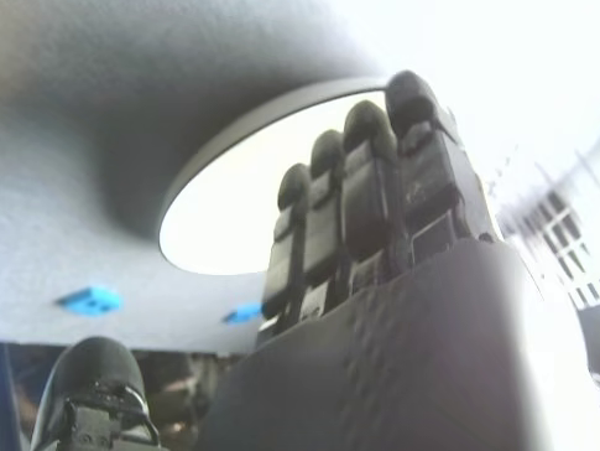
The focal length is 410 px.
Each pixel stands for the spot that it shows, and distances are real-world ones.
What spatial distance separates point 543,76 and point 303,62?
18.8 centimetres

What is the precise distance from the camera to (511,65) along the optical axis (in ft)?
0.818

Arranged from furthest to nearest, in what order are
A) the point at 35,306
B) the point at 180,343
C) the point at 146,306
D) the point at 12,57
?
the point at 180,343, the point at 146,306, the point at 35,306, the point at 12,57

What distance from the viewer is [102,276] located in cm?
29.5

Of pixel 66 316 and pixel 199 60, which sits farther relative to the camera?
pixel 66 316

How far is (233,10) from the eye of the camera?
0.149m

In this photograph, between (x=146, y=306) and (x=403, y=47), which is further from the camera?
(x=146, y=306)

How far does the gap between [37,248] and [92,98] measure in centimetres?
11.7

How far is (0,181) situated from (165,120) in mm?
74

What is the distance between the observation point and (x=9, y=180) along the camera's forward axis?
6.97 inches

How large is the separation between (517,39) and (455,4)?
0.210 feet

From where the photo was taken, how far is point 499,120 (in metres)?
0.308

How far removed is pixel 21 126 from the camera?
157 mm

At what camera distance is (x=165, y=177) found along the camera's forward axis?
0.219m

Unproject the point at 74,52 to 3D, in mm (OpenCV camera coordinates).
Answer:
(-75, -57, 140)

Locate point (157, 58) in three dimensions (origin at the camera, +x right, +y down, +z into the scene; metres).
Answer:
(-0.052, -0.061, 0.154)

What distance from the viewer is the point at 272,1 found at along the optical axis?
0.152 meters

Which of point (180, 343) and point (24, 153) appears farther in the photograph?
point (180, 343)

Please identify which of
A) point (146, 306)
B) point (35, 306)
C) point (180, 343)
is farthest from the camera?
point (180, 343)

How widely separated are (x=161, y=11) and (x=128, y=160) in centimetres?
7.7

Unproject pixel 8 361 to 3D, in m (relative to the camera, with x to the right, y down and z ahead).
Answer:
(-0.433, 0.201, 0.593)

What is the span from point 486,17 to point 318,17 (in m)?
0.094

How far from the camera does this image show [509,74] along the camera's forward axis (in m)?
0.259
